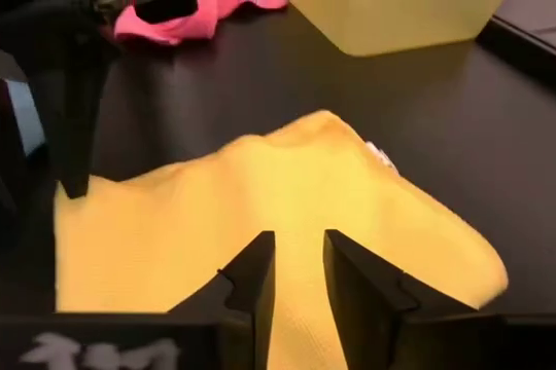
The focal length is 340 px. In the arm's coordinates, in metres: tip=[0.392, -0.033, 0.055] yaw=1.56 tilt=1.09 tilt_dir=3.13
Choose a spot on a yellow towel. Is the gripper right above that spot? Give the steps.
Yellow towel: pixel (158, 227)
Going straight down, the gripper lands at: (289, 309)
Offset right in the image: about -0.071 m
Offset up in the image: about 0.047 m
Image right, in the arm's axes = (cos(yaw), sin(yaw)) = (cos(1.56), sin(1.56)) = (0.011, 1.000)
Image up, in the arm's axes = (-sin(yaw), cos(yaw)) = (-1.000, 0.011)
Move = offset right * image right + offset up * image up = -0.071 * (0.011, 1.000) + 0.047 * (-1.000, 0.011) = (-0.048, -0.070) m
New position = tip + move = (0.392, -0.033) + (-0.048, -0.070) = (0.344, -0.103) m
Length of the move = sqrt((-0.048)^2 + (-0.070)^2) = 0.085 m
Lined up (within 0.02 m)? 0.085 >= 0.02, so no
